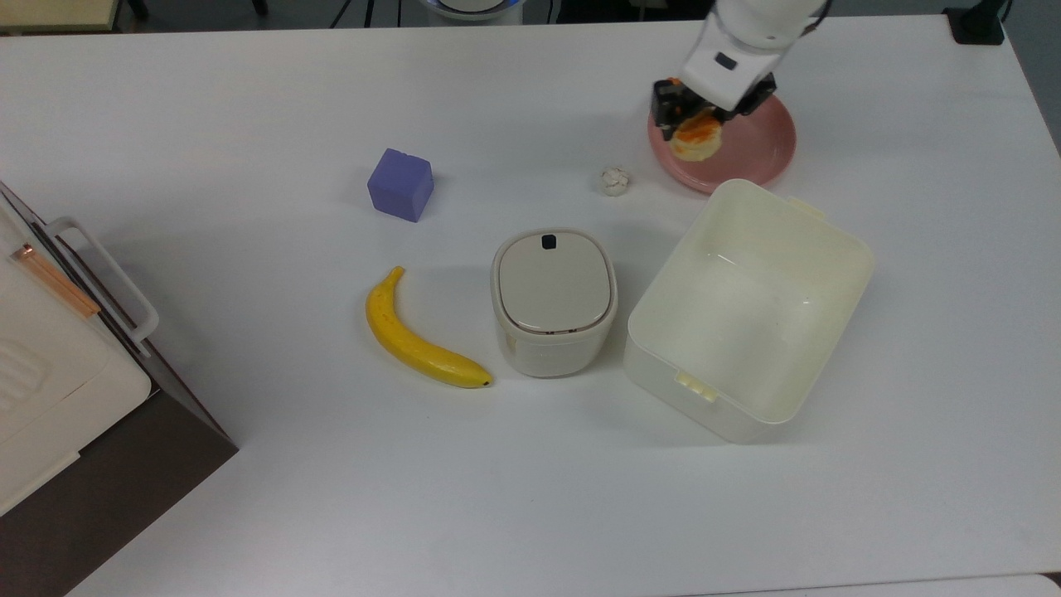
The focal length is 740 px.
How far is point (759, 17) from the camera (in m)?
0.666
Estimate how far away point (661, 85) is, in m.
0.818
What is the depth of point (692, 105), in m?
0.837
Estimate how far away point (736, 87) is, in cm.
70.2
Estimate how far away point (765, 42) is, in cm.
68.8
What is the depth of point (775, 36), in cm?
68.2
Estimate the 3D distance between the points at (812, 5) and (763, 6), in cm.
4.1
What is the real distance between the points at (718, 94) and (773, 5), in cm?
9.4
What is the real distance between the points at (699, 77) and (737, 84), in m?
0.036
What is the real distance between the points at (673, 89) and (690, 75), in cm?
10.5
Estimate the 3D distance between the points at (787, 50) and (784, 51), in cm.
0.4
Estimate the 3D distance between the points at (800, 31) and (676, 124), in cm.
20.4
